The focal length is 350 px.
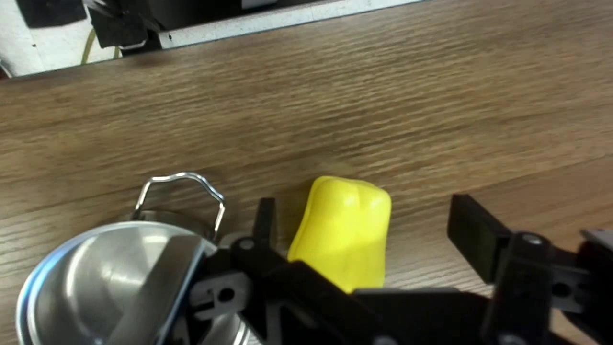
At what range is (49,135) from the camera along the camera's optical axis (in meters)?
0.164

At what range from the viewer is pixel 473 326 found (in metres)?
0.083

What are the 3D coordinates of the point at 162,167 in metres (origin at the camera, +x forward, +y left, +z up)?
(0.178, 0.074, 0.003)

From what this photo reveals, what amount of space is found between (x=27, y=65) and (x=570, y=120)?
28.9 centimetres

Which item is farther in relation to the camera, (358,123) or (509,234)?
(358,123)

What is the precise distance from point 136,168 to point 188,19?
3.01 inches

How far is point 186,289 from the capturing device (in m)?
0.094

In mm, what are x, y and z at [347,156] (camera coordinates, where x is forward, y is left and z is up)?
(196, -22, 10)

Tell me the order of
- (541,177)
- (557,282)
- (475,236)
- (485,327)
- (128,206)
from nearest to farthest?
(485,327) < (557,282) < (475,236) < (128,206) < (541,177)

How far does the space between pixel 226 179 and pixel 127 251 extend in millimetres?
64

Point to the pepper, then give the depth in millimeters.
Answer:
[350,224], 161 millimeters

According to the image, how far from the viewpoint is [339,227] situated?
161 millimetres

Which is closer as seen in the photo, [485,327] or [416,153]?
[485,327]

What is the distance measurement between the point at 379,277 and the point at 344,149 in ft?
0.229

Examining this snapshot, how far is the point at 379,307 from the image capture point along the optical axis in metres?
0.084

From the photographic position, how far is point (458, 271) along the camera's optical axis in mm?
227

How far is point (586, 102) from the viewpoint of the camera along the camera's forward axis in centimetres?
21.2

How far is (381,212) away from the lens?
16.5 cm
